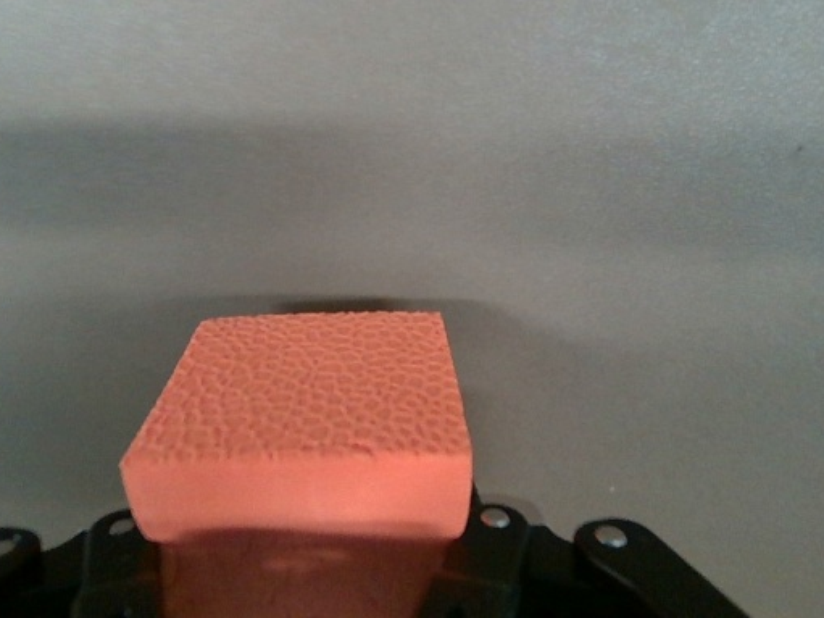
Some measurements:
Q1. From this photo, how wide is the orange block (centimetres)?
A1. 6.0

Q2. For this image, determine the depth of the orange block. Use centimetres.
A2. 11.7

